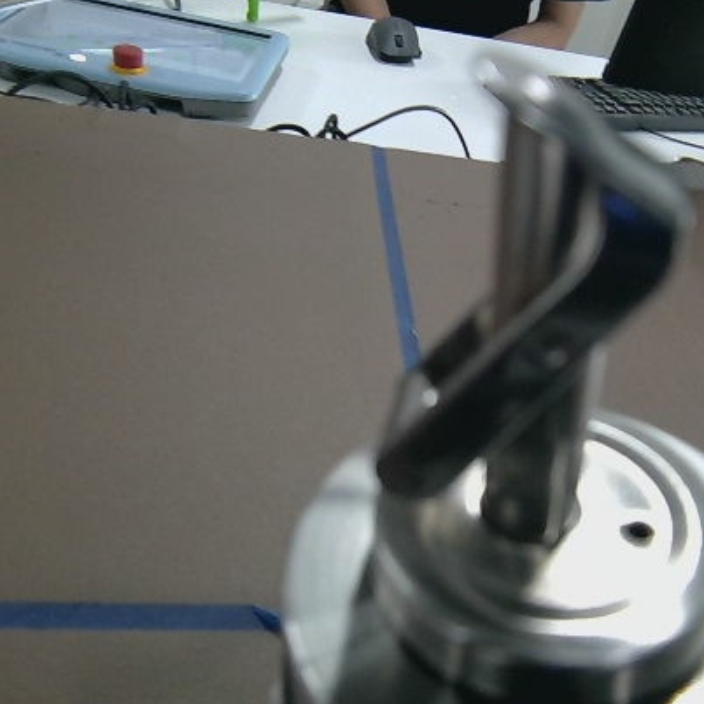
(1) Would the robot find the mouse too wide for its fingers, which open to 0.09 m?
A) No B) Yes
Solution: A
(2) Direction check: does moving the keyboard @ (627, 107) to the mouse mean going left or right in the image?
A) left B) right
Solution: A
